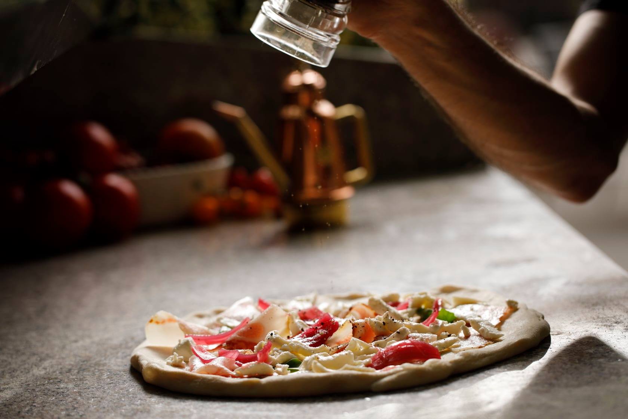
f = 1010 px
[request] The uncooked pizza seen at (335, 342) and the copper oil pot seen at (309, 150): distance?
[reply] 45.2 cm.
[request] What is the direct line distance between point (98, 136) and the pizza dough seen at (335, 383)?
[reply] 64.4 cm.
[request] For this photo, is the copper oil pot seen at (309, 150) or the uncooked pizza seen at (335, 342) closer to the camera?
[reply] The uncooked pizza.
